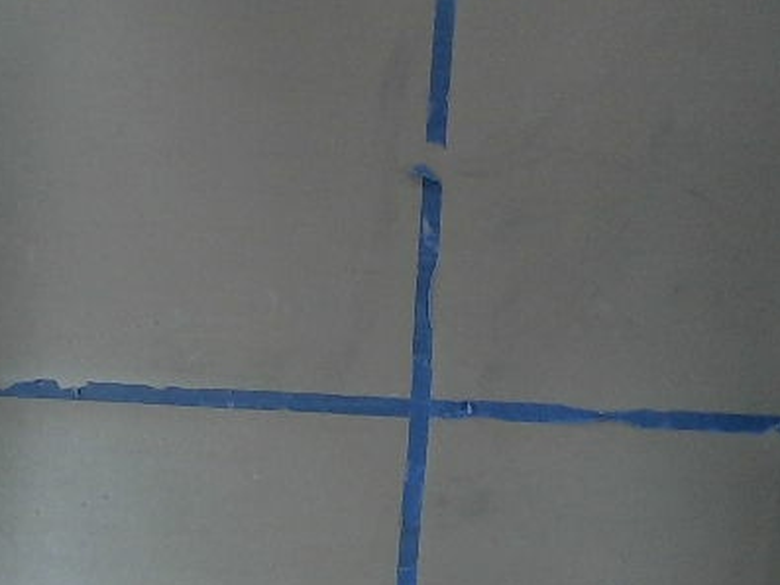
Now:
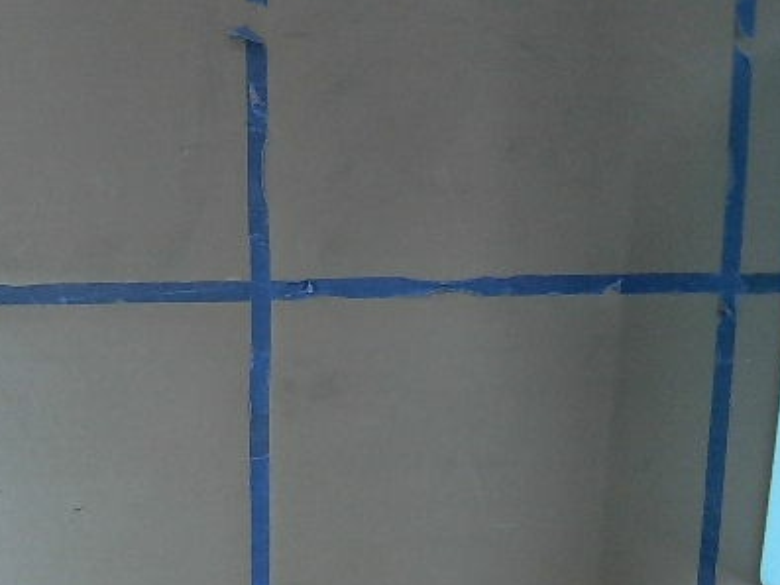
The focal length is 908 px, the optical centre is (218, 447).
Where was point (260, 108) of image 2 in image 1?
[432, 240]
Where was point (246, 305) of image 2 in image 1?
[404, 421]
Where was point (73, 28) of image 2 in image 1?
[263, 158]
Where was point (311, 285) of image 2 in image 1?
[470, 406]
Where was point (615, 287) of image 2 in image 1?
[778, 428]
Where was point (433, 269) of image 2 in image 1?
[592, 399]
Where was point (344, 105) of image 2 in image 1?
[514, 239]
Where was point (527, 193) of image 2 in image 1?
[691, 331]
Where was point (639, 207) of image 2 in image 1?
out of view
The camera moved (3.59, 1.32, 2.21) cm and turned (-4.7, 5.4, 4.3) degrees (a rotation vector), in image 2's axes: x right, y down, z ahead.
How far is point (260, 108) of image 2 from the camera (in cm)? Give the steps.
Same point in image 1: (432, 240)
Lens distortion: small
With the camera's turn undone = (432, 240) rotated by (4.7, -5.4, -4.3) degrees = (328, 152)
Disparity in x = 328 - 260 = 68 px
Pixels from centre = 328 - 218 = 110 px
Depth = (focal length × move right - pixels from centre × move ahead) / disparity = (908 × 3.59 - 110 × 2.21) / 68 = (3259.72 - 243.1) / 68 = 3016.62 / 68 = 44.4 cm
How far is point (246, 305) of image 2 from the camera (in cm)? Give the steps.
Same point in image 1: (404, 421)
Lens distortion: small
With the camera's turn undone = (404, 421) rotated by (4.7, -5.4, -4.3) degrees = (312, 336)
Disparity in x = 312 - 246 = 66 px
Pixels from centre = 312 - 218 = 94 px
Depth = (focal length × move right - pixels from centre × move ahead) / disparity = (908 × 3.59 - 94 × 2.21) / 66 = (3259.72 - 207.74) / 66 = 3051.98 / 66 = 46.2 cm
